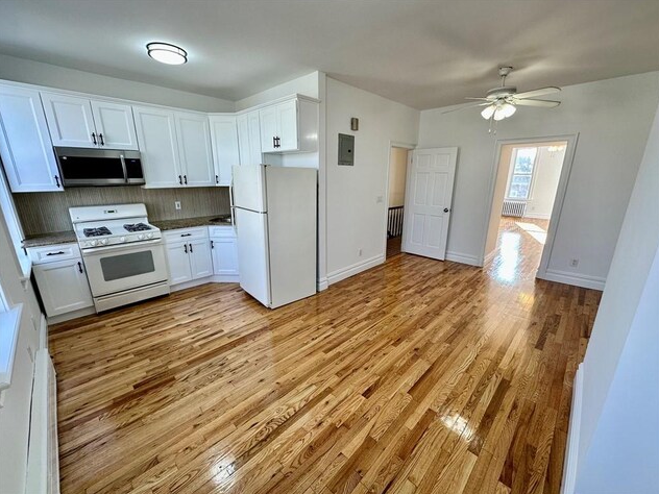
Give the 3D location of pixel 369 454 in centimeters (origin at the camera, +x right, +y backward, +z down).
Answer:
(24, -156, 122)

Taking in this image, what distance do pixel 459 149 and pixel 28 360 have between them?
555cm

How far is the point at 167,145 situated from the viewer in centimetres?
352

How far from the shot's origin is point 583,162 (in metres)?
3.58

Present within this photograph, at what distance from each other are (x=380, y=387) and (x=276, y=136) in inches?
115

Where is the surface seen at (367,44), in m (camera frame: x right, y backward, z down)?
(0.35, -2.42, -1.85)

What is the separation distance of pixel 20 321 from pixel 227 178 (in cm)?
287

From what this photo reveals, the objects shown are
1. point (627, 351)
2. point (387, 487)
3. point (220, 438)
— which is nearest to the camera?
point (627, 351)

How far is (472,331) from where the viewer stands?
108 inches

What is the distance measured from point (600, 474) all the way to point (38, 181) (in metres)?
4.78

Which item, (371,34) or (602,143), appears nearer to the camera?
(371,34)

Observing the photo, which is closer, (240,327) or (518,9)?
(518,9)

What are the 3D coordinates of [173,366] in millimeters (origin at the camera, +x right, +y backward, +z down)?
(-1323, -2260, 1014)

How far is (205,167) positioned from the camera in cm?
388

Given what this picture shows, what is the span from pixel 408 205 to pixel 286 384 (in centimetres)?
422

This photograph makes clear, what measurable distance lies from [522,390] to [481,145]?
372cm

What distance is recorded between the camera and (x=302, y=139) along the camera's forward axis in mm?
3105

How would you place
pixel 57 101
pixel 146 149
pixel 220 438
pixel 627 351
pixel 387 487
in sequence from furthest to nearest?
pixel 146 149, pixel 57 101, pixel 220 438, pixel 387 487, pixel 627 351

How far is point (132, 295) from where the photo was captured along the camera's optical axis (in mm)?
3188

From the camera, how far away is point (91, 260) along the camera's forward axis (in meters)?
2.87

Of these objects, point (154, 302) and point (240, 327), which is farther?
point (154, 302)

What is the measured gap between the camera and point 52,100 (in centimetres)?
273

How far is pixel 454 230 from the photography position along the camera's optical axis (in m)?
4.90
